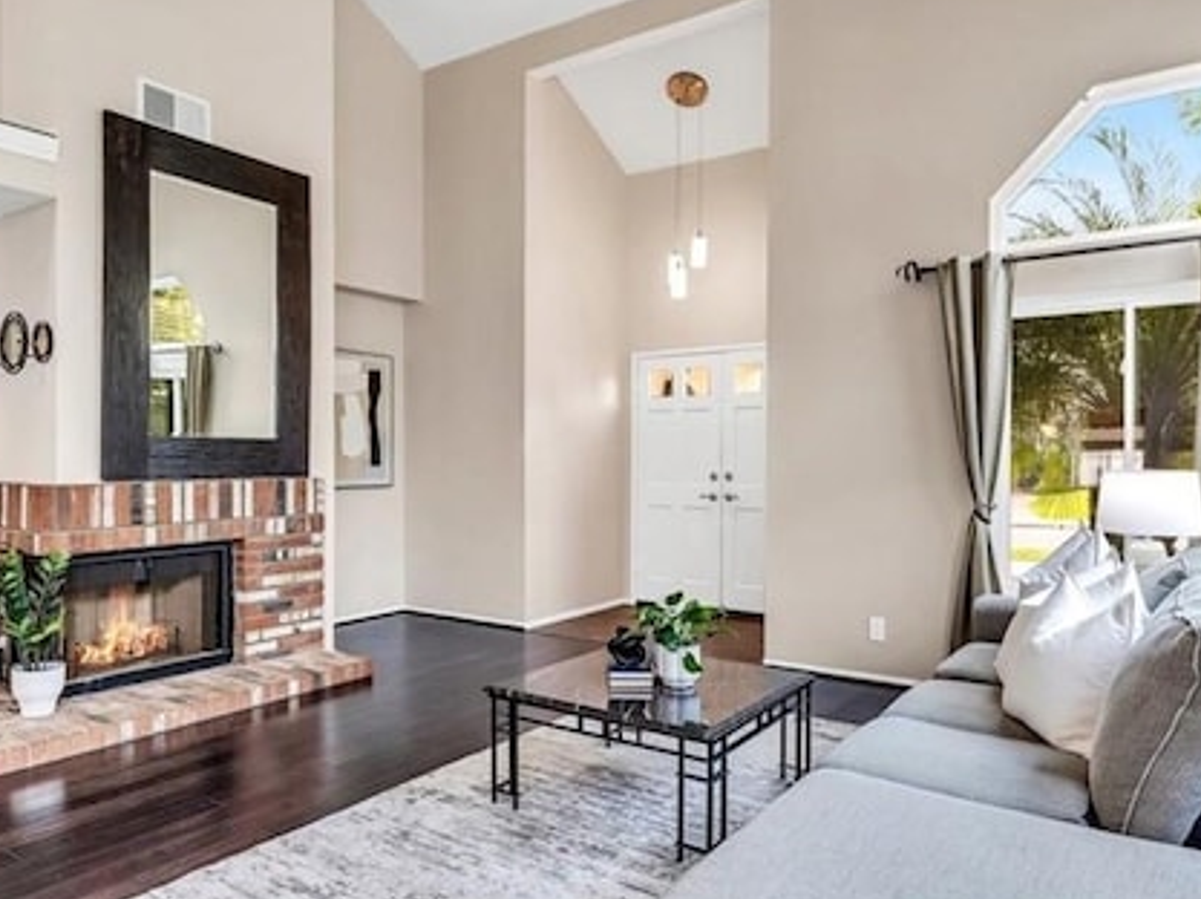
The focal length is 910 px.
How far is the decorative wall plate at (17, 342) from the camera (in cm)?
433.4
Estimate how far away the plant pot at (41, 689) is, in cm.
401.6
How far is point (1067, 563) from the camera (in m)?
3.363
